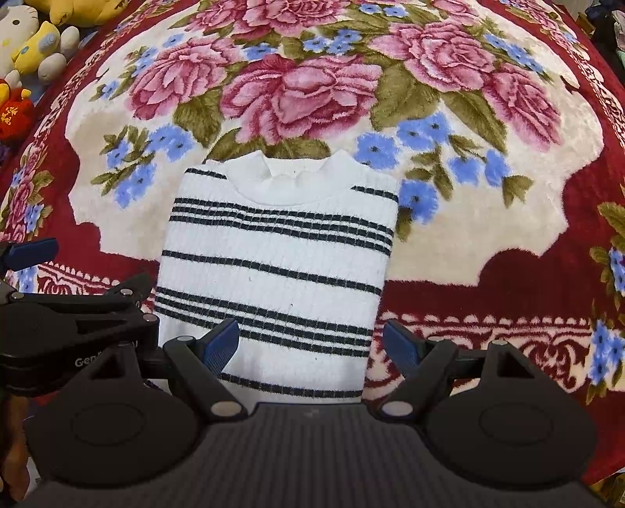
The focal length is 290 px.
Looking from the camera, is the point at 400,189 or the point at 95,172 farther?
the point at 95,172

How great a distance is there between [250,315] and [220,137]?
0.265 m

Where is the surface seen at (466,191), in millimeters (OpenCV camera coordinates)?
(180, -74, 303)

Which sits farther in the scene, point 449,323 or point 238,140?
point 238,140

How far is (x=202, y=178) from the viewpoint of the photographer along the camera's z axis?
297 millimetres

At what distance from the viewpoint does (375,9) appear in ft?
1.464

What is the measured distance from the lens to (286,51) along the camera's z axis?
0.418m

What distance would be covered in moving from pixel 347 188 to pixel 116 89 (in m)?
0.586

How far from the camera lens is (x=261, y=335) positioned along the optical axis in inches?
8.61

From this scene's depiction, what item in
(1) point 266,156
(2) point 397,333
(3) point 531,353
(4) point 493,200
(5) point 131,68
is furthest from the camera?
(5) point 131,68

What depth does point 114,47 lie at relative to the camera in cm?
54.8

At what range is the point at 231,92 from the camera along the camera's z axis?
391 millimetres

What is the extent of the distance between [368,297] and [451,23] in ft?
1.989

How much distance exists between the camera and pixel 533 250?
0.892 ft

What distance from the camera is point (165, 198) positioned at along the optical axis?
1.135 ft

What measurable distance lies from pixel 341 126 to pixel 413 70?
18.0 centimetres

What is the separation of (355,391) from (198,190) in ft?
0.822

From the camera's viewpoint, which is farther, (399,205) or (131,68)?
(131,68)

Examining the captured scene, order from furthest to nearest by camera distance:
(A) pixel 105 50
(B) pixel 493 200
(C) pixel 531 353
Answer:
(A) pixel 105 50 → (B) pixel 493 200 → (C) pixel 531 353

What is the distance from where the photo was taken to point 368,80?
0.373 metres

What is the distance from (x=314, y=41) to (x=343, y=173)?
1.082 ft

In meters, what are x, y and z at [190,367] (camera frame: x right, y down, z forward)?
(-0.035, 0.032, 0.074)

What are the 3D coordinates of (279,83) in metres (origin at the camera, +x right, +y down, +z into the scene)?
(-0.052, -0.262, 0.389)
